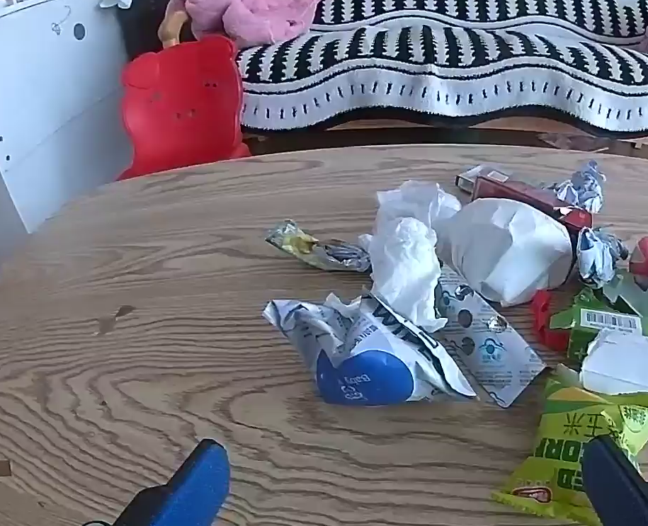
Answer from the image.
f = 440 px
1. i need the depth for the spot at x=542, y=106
93.0 cm
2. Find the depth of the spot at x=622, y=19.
112.1 cm
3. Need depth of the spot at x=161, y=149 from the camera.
107.9 cm
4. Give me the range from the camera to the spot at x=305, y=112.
107.2 cm
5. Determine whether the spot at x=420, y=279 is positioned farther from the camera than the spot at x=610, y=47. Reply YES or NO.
NO
